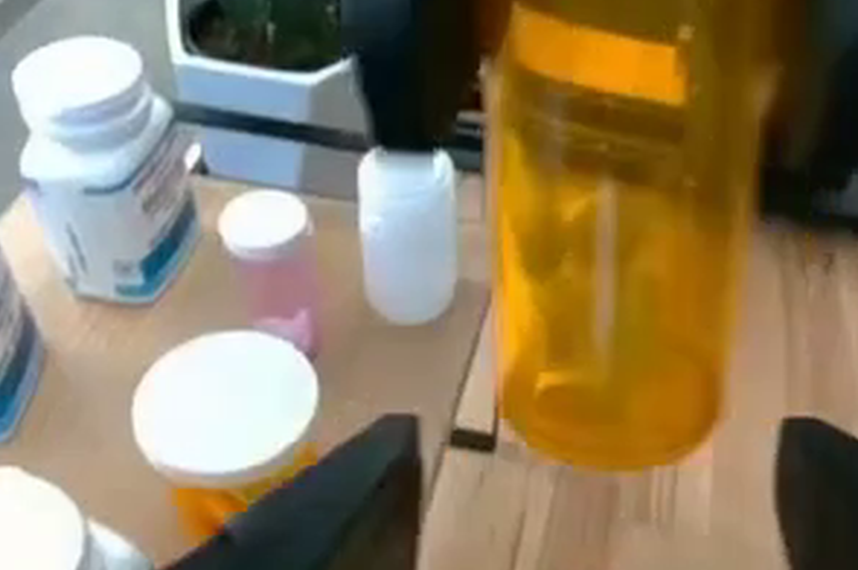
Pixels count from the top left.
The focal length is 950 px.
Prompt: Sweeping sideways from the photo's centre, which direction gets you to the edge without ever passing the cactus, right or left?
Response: right

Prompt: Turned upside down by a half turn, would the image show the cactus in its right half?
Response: yes

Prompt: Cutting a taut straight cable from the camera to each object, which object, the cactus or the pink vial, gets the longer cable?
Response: the cactus

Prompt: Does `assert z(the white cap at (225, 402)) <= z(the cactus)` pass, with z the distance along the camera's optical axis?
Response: yes

